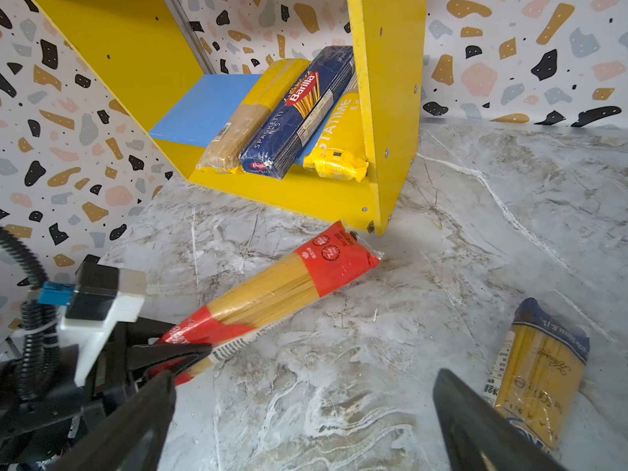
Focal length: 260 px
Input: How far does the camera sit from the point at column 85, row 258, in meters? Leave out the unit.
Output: 0.636
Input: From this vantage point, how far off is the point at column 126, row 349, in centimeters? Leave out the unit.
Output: 23.4
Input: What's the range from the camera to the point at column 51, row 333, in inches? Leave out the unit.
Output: 7.6
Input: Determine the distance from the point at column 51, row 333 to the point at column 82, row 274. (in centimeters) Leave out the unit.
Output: 5.0
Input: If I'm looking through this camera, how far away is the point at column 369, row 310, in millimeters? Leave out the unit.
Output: 383
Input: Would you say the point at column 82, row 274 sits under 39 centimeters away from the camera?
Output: Yes
